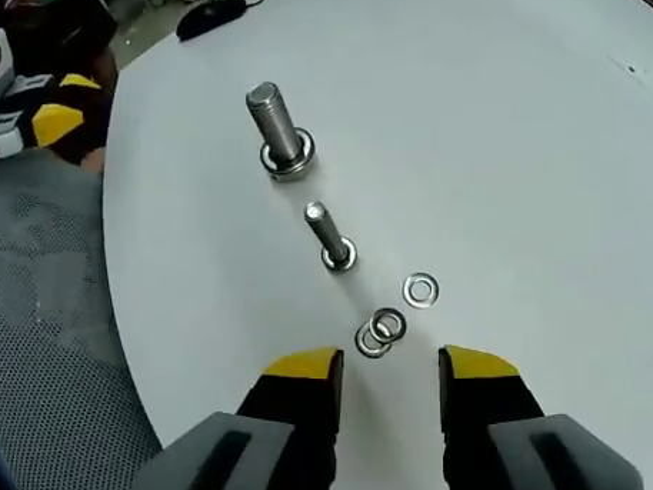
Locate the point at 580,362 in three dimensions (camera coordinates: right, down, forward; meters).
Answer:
(0.140, 0.073, 0.118)

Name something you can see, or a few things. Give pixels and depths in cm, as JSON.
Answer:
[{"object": "washers", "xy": [383, 332], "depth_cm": 15.4}]

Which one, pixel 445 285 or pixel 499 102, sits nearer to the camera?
pixel 445 285

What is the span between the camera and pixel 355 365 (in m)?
0.15

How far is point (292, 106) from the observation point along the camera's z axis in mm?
226

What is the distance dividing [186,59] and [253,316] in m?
0.34

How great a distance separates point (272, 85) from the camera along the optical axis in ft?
0.47

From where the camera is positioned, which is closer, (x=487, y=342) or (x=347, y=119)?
(x=487, y=342)

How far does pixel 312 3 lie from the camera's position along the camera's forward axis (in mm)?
299

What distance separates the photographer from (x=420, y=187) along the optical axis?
0.18 meters

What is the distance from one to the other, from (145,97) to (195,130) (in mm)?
150

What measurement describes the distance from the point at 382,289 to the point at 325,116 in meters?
0.14

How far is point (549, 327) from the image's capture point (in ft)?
0.43

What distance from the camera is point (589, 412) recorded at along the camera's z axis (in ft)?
0.34

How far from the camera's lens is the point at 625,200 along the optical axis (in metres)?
0.14

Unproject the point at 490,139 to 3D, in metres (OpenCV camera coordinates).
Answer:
(0.113, -0.073, 0.178)

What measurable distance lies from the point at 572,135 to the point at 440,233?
0.471ft

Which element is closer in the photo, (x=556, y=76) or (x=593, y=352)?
(x=593, y=352)
